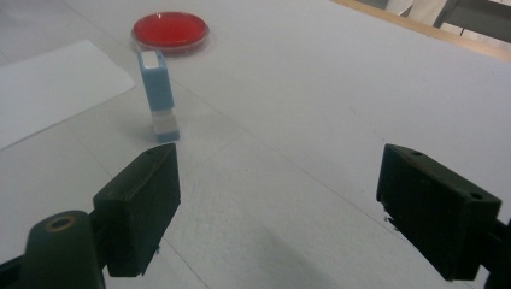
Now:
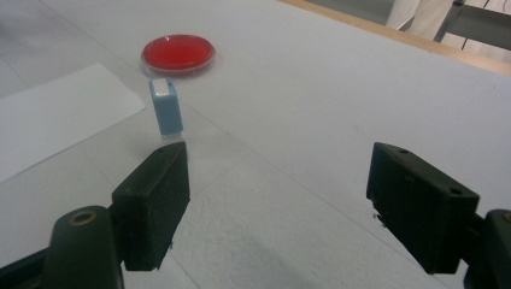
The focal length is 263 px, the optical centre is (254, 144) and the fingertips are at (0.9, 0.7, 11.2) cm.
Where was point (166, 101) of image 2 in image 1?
[155, 74]
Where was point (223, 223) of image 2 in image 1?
[215, 202]
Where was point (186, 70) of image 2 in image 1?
[178, 48]
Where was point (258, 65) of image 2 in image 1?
[253, 45]
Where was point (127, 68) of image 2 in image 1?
[116, 45]
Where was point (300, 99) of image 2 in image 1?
[297, 80]
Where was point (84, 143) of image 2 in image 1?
[71, 121]
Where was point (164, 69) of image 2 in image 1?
[155, 46]
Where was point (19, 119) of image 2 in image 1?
[2, 95]
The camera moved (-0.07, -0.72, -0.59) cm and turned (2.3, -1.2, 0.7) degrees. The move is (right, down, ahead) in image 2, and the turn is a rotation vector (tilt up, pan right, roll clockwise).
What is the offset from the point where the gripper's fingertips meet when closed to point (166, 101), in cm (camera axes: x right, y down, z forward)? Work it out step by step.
In image 1: (155, 74)
Lens distortion: small
Corrected for the turn = (155, 74) rotated by (-2.3, 1.2, -0.7) degrees = (161, 87)
Disparity in y = 87 - 101 = -14 px
Pixels from centre = 87 - 144 = -57 px
Depth = (focal length · move down - pixels from centre · move ahead) / disparity = (263 · (-0.72) - (-57) · (-0.59)) / (-14) = (-189.36 - 33.63) / (-14) = -222.99 / (-14) = 15.9 cm
Right of the camera = (x - centre x) · depth / focal length = (166 - 254) · 15.9 / 263 = -5.3 cm
Down from the camera = (y - centre y) · depth / focal length = (101 - 144) · 15.9 / 263 = -2.6 cm
Offset = (right, down, depth) - fingertips = (-5.3, -2.6, 15.9) - (0.9, 0.7, 11.2) = (-6.2, -3.3, 4.7) cm
Between the fingers? no
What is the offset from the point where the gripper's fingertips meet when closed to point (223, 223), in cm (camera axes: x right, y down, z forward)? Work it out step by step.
In image 1: (215, 202)
Lens distortion: small, but the point shifts too little to triangulate reliably
Depth by eye ≈ 16.4 cm
Right of the camera = (x - centre x) · depth / focal length = (223 - 254) · 16.4 / 263 = -1.9 cm
Down from the camera = (y - centre y) · depth / focal length = (223 - 144) · 16.4 / 263 = 4.9 cm
Offset = (right, down, depth) - fingertips = (-1.9, 4.9, 16.4) - (0.9, 0.7, 11.2) = (-2.8, 4.2, 5.2) cm
Between the fingers? no
